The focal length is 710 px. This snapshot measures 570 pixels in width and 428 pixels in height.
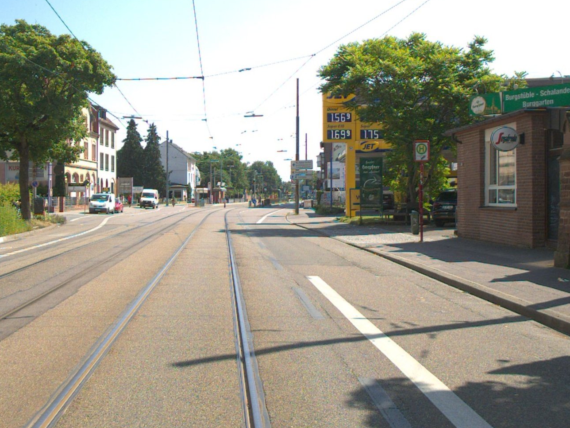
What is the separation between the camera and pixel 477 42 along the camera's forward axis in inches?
1376

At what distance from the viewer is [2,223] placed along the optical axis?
88.6ft

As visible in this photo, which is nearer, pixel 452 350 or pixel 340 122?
pixel 452 350

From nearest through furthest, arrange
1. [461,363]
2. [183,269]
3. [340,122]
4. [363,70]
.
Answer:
[461,363] < [183,269] < [363,70] < [340,122]

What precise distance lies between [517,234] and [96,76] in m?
21.1

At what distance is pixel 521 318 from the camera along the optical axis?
9.89 metres

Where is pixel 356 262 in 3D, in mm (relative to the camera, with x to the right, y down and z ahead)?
(1706, 1107, 17463)

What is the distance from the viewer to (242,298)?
1111 centimetres

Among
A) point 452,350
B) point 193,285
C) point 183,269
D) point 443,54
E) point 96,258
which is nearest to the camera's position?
point 452,350

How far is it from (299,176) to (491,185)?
39772 mm

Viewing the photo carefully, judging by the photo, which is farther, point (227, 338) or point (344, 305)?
point (344, 305)

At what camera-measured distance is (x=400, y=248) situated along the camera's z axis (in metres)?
20.9

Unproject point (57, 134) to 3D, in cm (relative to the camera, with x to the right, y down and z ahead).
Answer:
(-1163, -388, 3581)

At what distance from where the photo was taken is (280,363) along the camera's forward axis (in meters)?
6.74

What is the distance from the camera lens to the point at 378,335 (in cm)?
831

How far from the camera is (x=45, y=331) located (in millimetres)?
8289

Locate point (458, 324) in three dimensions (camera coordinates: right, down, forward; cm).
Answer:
(219, 132, 925)

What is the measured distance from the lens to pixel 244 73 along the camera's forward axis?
2451cm

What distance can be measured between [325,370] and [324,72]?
3029cm

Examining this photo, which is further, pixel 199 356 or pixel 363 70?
pixel 363 70

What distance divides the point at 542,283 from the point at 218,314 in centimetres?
599

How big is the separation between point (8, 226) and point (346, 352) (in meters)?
23.8

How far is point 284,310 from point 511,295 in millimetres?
3726
